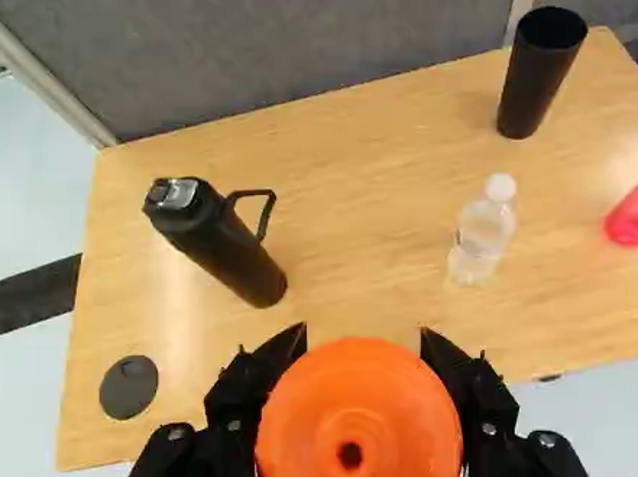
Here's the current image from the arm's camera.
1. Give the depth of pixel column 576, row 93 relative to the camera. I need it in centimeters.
60.8 cm
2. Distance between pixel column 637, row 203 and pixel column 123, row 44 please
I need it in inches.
32.5 in
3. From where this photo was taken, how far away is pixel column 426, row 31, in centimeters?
68.8 cm
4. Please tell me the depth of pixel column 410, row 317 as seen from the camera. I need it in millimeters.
489 mm
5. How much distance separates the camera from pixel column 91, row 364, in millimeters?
576 mm
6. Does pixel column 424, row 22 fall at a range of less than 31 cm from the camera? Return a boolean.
false
